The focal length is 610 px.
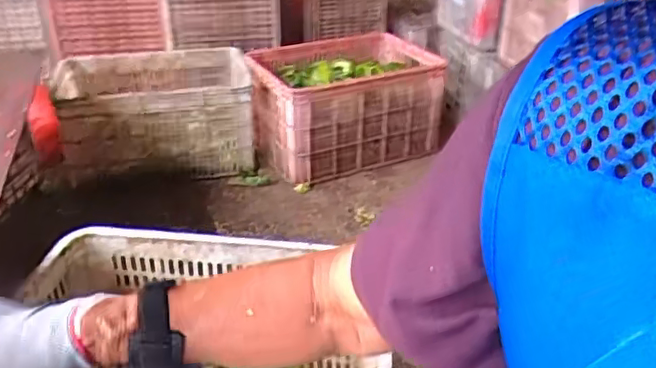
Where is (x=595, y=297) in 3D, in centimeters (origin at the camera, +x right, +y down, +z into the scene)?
(9.3, 4.0, 21.3)

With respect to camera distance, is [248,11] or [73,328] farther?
[248,11]

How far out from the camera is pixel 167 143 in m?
1.587

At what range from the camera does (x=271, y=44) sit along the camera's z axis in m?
1.799

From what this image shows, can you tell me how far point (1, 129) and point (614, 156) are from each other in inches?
44.53

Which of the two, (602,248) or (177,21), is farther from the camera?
(177,21)

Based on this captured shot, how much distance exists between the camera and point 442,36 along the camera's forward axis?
1.868m

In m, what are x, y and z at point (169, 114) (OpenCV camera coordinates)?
(-0.397, -0.174, 1.531)

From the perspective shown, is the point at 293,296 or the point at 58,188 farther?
the point at 58,188

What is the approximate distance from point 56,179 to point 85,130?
15.3cm

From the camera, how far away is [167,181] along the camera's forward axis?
1.622 m

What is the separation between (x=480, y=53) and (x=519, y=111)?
1.622 metres

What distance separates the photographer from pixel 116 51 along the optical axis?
5.679 ft

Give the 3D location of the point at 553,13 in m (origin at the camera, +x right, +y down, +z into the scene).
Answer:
(0.517, -0.391, 1.402)

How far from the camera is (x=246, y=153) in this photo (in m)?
1.628

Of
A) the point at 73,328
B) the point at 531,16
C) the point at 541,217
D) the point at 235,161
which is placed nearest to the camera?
the point at 541,217

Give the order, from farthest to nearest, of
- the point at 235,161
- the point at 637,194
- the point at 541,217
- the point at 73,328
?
1. the point at 235,161
2. the point at 73,328
3. the point at 541,217
4. the point at 637,194

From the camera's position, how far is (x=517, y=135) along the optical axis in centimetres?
24.6

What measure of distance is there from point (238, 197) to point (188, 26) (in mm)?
523

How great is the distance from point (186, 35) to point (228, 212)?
21.75 inches

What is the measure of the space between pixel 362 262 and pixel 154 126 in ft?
4.111

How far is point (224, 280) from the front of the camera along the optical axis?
46.6cm

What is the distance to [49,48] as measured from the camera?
172.2cm
